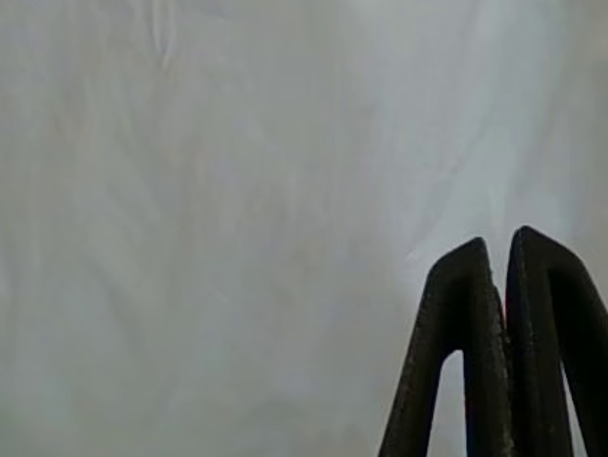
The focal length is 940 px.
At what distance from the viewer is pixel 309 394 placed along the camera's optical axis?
0.29 m

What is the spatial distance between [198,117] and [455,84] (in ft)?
0.25

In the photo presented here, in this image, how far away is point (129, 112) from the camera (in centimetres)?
29.6

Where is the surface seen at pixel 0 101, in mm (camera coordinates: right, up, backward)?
(-96, 40, -319)

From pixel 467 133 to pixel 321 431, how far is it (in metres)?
0.10

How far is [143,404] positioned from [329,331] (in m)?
0.07

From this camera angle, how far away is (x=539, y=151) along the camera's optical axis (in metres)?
0.26

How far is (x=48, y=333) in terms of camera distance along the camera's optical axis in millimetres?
314

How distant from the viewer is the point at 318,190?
27.0 cm

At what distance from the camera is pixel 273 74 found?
27.6 cm

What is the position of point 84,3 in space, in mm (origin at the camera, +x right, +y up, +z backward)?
(-67, 69, -310)

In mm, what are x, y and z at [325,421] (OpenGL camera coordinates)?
(7, -60, -288)

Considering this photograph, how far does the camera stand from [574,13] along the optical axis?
0.877ft

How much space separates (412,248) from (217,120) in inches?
2.74

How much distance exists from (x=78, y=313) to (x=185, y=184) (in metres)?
0.06

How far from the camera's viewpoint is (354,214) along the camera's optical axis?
26.6 cm

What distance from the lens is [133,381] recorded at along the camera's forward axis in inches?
12.15

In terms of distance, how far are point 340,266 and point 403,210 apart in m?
0.03
